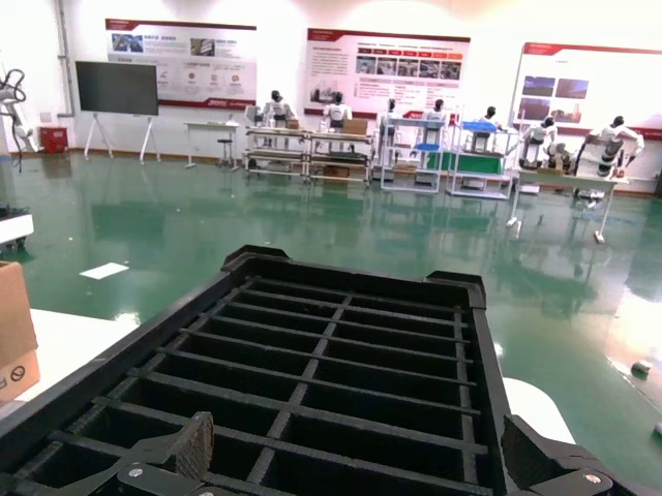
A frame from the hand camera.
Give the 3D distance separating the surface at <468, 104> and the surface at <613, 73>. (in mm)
approx. 1966 mm
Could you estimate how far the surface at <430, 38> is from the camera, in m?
approx. 5.810 m
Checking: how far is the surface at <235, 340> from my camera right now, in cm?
approx. 43.6 cm
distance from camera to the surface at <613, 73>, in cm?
approx. 555.1 cm
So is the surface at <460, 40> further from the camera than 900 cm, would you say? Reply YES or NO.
NO
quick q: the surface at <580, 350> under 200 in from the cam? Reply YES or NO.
YES
